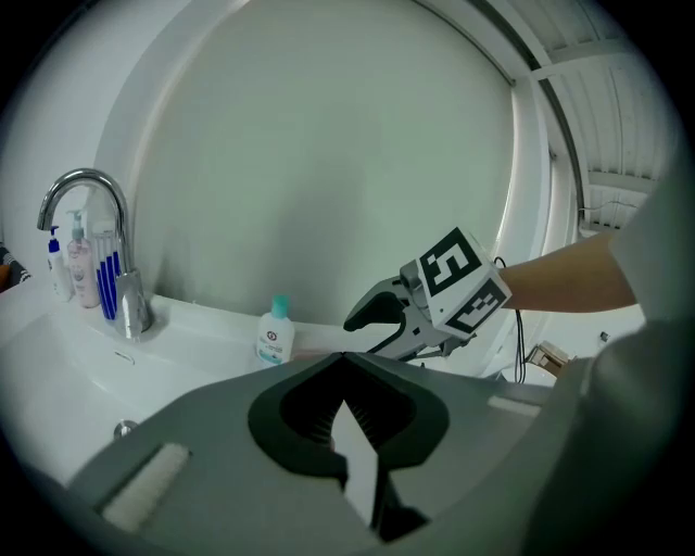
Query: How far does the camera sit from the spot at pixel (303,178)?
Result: 37.9 cm
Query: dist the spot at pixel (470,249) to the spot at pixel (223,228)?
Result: 48.9 cm
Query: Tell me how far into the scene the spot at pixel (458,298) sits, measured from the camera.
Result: 11.1 cm
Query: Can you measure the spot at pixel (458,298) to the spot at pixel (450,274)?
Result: 2.3 cm
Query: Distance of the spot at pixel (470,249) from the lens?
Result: 11.3 cm
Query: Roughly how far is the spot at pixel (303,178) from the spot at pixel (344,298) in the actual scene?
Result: 36.6 cm
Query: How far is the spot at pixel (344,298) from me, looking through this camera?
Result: 52.0 cm
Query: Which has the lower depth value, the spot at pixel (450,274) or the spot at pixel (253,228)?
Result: The spot at pixel (450,274)
